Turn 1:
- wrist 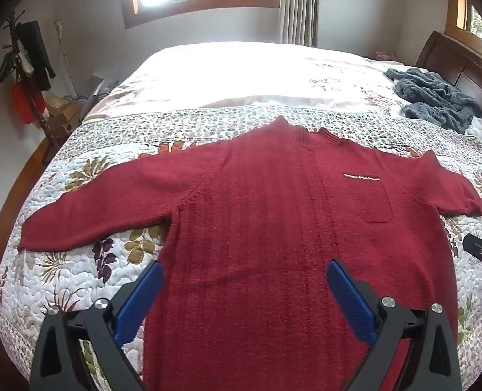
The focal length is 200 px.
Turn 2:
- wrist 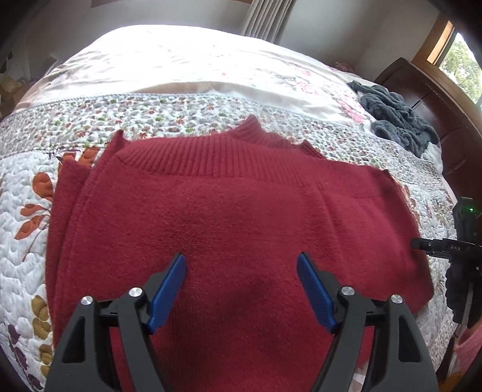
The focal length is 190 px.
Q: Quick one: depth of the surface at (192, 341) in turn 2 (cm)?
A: 9.6
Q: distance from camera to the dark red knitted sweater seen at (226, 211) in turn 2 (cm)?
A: 15.8
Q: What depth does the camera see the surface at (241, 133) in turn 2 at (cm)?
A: 23.2
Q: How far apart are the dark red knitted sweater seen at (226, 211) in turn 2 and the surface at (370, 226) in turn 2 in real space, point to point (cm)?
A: 21.2
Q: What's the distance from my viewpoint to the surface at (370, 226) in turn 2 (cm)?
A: 22.0
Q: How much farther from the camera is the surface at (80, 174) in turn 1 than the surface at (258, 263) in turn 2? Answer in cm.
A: 21.5
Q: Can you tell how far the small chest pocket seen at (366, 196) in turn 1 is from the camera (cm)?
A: 29.7
